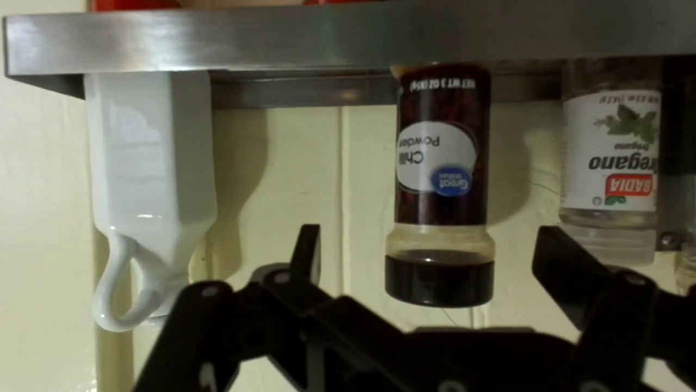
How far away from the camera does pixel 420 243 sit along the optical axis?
0.18m

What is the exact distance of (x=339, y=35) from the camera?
6.51 inches

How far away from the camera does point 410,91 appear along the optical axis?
18.3cm

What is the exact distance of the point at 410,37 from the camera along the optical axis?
0.16 meters

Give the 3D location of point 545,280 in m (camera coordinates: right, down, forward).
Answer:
(0.073, 0.031, 0.150)

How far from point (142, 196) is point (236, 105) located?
0.08m

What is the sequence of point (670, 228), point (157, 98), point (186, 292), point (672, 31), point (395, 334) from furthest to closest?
point (670, 228) → point (157, 98) → point (672, 31) → point (186, 292) → point (395, 334)

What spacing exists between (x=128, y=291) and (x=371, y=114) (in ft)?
0.55

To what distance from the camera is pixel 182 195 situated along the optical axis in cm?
19.8

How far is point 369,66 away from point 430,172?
54mm

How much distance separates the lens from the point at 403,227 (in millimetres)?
189

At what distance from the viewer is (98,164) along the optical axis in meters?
0.19

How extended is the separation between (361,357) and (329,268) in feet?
0.56

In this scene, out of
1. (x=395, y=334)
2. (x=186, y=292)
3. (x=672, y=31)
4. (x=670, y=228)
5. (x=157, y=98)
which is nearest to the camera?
(x=395, y=334)

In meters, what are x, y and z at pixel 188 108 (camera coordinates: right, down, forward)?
(-0.081, -0.045, 0.200)

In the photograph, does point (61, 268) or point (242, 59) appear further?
point (61, 268)

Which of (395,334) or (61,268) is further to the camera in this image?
(61,268)

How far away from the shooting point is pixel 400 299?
18.6 cm

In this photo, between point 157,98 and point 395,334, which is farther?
point 157,98

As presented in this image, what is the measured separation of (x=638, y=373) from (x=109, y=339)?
0.28m

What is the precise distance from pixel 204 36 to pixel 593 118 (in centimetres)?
18.5

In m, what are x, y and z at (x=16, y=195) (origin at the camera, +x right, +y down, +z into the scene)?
(-0.210, -0.001, 0.251)

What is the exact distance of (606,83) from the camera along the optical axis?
191 millimetres
